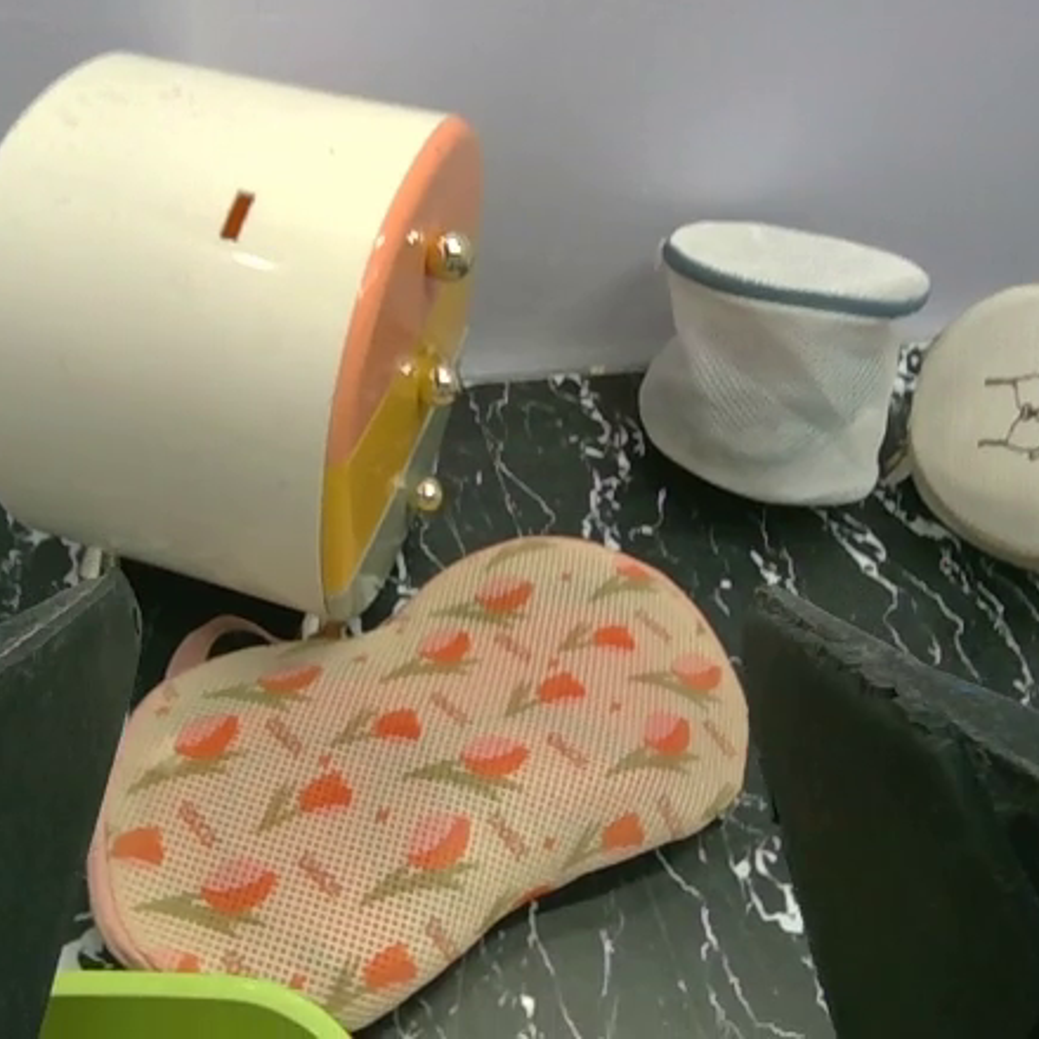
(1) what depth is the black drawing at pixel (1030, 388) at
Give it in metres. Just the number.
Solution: 0.592
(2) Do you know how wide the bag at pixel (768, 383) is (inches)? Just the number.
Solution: 5.1
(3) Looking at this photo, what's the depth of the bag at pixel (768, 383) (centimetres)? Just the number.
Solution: 57.4
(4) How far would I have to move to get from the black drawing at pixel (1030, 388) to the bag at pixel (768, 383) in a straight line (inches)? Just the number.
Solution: 6.3
